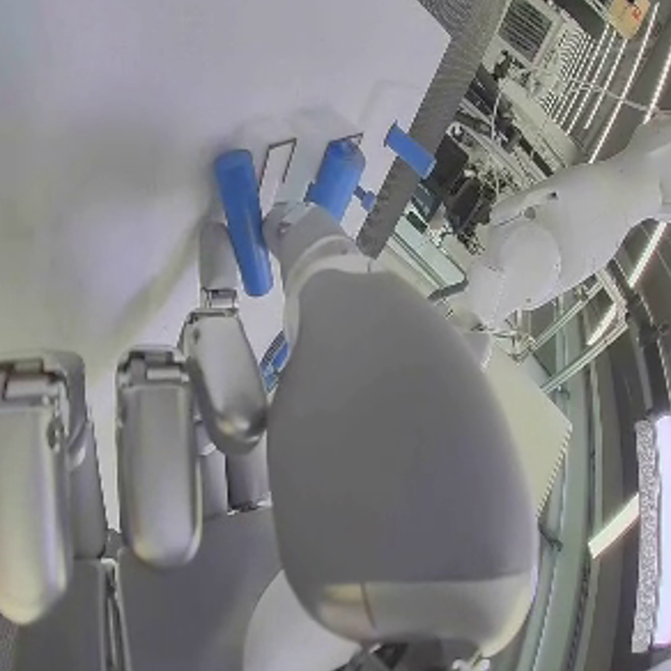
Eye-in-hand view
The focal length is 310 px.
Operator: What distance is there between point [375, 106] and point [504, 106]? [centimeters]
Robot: 66.3 centimeters.
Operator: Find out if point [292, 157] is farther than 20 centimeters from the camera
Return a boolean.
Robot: False
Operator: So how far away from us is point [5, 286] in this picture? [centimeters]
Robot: 5.3 centimeters.
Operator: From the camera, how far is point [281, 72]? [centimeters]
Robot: 10.4 centimeters.
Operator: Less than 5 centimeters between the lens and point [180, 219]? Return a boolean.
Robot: False
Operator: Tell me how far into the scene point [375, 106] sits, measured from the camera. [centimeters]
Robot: 19.6 centimeters.
